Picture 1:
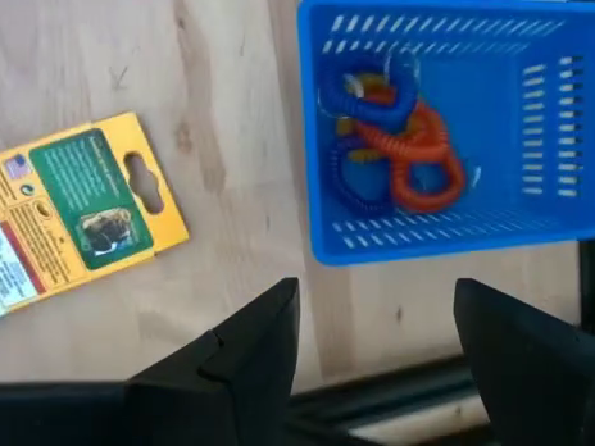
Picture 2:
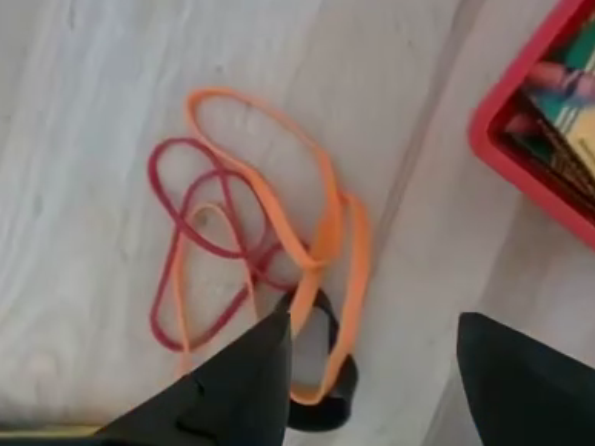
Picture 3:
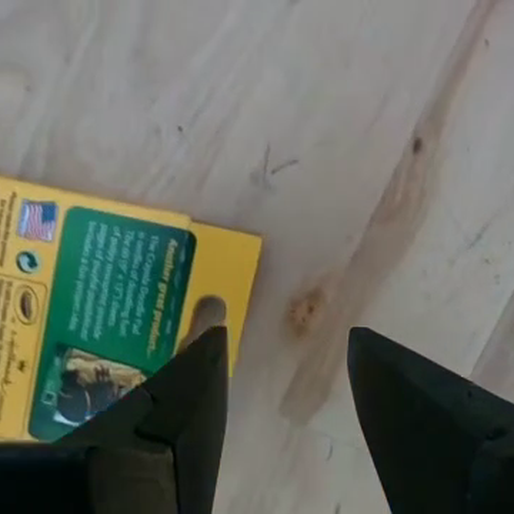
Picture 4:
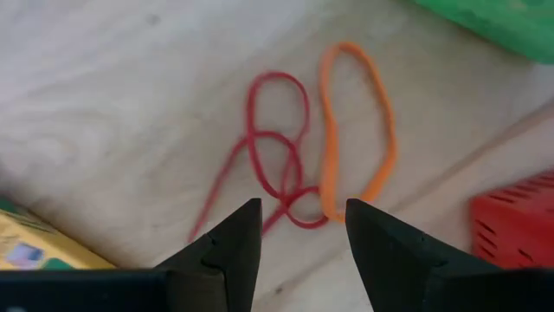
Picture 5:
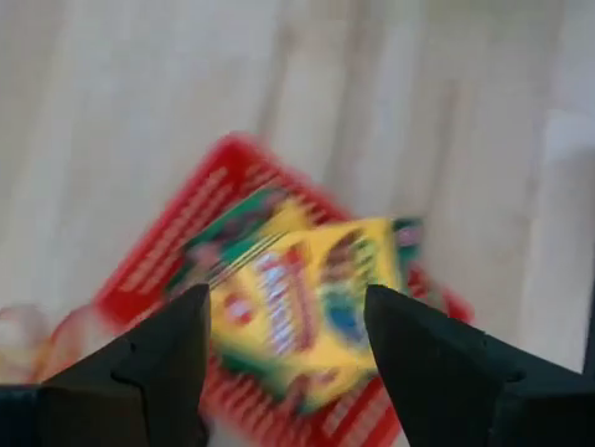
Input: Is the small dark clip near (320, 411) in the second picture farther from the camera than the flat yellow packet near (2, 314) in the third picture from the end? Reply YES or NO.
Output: YES
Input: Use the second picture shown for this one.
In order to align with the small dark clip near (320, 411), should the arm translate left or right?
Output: left
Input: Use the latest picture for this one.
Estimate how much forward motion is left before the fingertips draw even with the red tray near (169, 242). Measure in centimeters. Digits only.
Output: 9.0
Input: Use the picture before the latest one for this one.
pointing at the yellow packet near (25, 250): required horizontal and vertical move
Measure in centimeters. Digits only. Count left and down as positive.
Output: +10.5, +1.2
